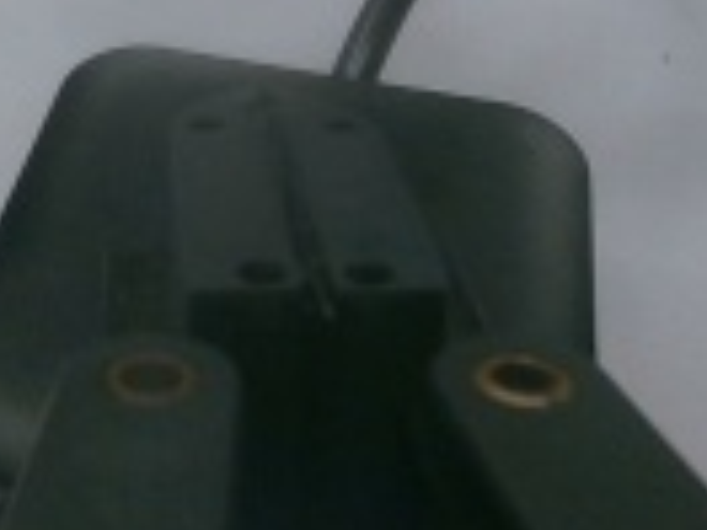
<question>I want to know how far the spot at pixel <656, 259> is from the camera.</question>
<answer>20.0 cm</answer>
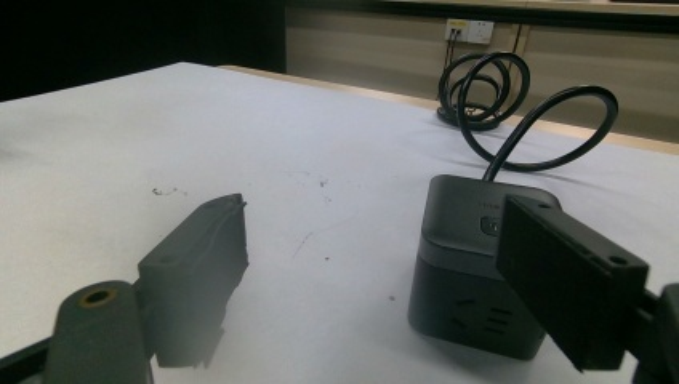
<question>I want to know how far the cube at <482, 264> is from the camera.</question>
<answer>13.3 cm</answer>
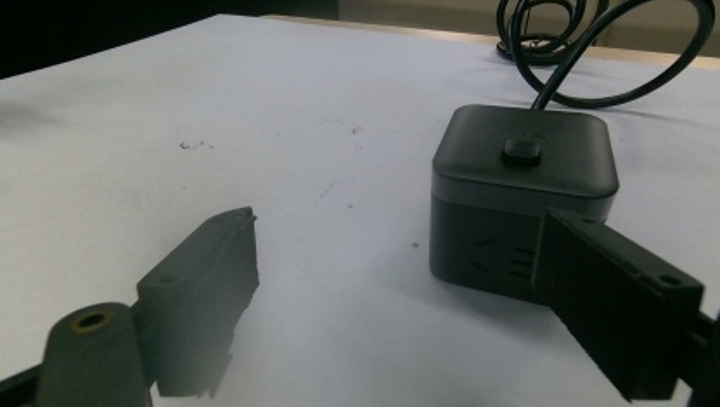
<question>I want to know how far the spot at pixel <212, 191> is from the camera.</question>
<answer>23.6 cm</answer>
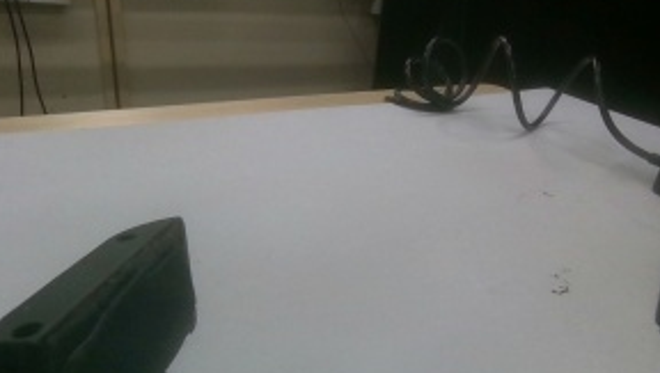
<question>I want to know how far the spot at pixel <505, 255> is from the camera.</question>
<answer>28.8 cm</answer>
